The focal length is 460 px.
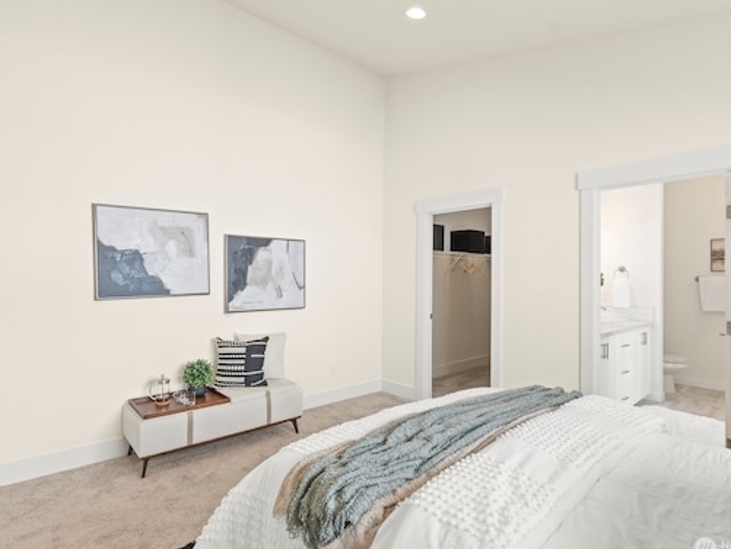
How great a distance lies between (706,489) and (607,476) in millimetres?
266

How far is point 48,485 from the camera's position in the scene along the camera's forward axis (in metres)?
2.75

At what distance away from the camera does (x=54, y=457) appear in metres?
2.92

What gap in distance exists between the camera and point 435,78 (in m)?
4.74

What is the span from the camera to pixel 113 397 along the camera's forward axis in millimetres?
3183

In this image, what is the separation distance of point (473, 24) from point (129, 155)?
9.69 feet

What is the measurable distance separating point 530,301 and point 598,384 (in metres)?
0.83

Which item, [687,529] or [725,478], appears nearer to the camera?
[687,529]

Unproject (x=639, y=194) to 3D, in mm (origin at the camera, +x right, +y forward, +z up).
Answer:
(2840, 4947, 833)

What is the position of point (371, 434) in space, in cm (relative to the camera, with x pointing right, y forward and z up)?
(2, 178, -61)

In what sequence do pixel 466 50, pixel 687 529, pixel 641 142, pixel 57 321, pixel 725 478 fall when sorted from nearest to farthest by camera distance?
1. pixel 687 529
2. pixel 725 478
3. pixel 57 321
4. pixel 641 142
5. pixel 466 50

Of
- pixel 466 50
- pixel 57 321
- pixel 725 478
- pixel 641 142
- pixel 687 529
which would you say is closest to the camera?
pixel 687 529

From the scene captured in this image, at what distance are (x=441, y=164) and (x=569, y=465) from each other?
360 centimetres

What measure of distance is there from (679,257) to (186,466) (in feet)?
19.1

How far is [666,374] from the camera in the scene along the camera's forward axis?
5.38 m

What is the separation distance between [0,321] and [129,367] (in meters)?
0.86

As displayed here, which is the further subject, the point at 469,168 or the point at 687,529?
the point at 469,168

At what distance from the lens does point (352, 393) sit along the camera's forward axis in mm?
4862

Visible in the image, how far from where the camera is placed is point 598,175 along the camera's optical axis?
3.76 m

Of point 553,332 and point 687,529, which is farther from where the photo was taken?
point 553,332

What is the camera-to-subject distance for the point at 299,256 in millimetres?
4362

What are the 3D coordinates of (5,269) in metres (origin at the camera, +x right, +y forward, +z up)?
(-2.25, 2.71, 0.03)

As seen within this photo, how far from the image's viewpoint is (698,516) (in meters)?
1.39
